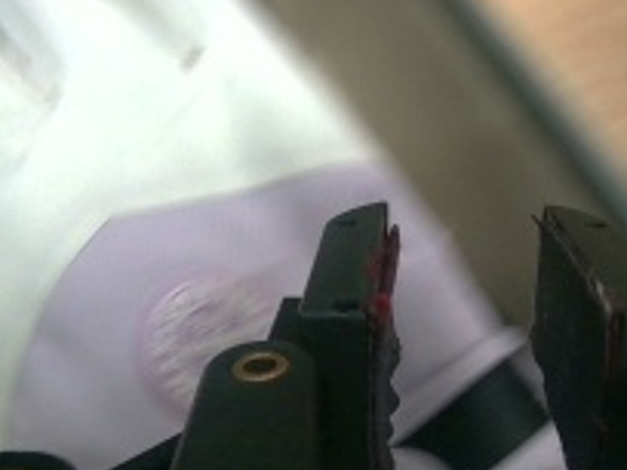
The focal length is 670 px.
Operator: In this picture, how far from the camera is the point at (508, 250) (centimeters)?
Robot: 17.1cm.
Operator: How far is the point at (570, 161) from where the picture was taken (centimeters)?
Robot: 14.0cm.
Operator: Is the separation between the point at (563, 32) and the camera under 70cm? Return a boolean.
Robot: True
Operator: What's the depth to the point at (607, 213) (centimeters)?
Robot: 13.5cm.
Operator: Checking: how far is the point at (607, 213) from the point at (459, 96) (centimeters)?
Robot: 5.2cm.
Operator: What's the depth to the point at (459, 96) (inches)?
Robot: 6.6in.
